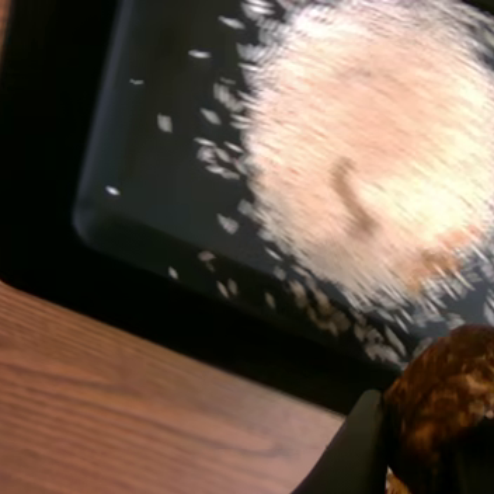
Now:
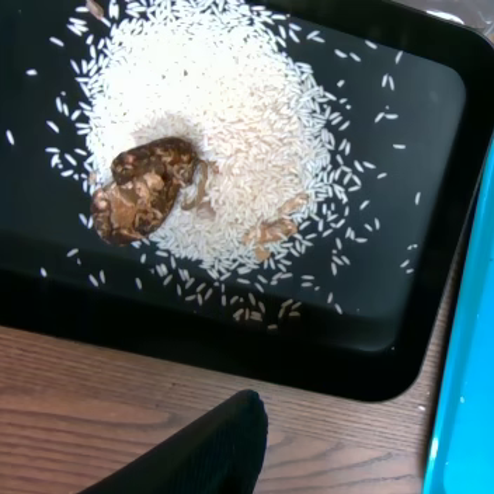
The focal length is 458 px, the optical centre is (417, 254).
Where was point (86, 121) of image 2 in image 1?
[246, 115]
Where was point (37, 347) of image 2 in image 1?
[147, 353]
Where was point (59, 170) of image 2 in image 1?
[209, 165]
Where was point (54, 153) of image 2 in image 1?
[203, 145]
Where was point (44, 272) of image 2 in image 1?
[169, 276]
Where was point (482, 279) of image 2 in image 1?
out of view
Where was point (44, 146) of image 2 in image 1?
[193, 135]
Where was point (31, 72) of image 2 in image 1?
[198, 54]
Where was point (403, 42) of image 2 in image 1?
out of view
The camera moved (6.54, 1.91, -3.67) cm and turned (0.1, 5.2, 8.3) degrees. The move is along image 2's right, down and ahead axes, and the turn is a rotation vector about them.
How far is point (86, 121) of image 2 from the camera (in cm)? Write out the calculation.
Match in image 1: (246, 115)
Lens distortion: too large to triangulate
Estimated depth ≈ 22.6 cm
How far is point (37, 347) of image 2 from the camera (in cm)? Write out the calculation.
Match in image 1: (147, 353)
Lens distortion: too large to triangulate
Estimated depth ≈ 25.4 cm
